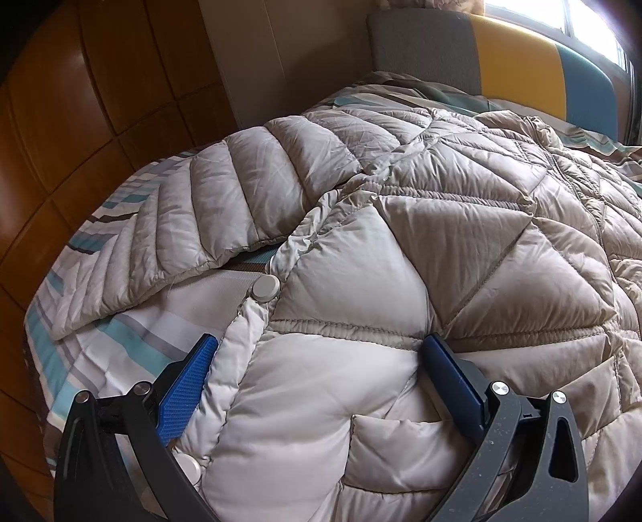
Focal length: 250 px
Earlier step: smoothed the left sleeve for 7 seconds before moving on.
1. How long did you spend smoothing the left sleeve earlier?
I spent 7 seconds smoothing the left sleeve.
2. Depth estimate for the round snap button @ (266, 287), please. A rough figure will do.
4 inches
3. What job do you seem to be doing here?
Handling or folding a jacket
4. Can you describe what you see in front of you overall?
A pale quilted garment is spread out on a bed with striped bedding, and the two dark gripper fingers reach in from the bottom of the view. A brown panelled surface is on the left, and a curved grey, yellow and blue headboard stands at the back near a bright window.
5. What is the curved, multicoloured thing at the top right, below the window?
A padded headboard
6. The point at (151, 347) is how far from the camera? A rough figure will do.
6 inches
